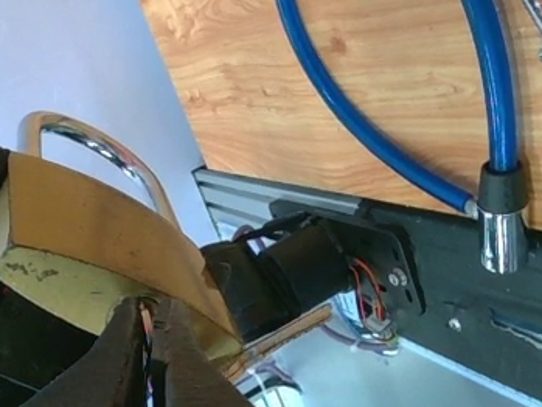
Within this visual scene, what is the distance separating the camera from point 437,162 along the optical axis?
1.372 ft

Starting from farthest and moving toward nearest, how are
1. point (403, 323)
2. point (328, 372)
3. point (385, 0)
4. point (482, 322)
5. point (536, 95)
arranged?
point (328, 372) → point (403, 323) → point (482, 322) → point (385, 0) → point (536, 95)

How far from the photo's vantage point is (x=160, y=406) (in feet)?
0.289

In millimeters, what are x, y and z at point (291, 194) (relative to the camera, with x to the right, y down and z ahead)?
(16, -7, 620)

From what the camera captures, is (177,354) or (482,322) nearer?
(177,354)

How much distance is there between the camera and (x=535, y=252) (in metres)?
0.381

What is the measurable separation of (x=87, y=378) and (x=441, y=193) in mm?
337

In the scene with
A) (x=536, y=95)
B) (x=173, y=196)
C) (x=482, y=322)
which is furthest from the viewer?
(x=173, y=196)

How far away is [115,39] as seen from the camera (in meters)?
0.762

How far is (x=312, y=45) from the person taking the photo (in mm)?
473

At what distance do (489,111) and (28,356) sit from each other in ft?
0.789

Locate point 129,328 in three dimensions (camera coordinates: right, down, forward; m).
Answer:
(-0.026, 0.023, 0.120)

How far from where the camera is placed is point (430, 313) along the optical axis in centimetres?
49.4

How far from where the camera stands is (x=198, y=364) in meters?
0.103

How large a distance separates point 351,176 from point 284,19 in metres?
0.126

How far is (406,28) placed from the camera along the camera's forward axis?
1.271 ft

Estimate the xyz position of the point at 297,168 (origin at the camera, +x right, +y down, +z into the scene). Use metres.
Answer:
(0.020, -0.029, 0.583)

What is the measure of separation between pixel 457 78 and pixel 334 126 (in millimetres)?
140

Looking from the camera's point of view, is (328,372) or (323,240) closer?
(323,240)

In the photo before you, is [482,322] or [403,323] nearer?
[482,322]

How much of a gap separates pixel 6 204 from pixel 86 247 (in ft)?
0.074

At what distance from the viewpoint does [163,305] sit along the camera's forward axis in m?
0.137

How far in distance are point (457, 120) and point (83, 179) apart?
267 millimetres
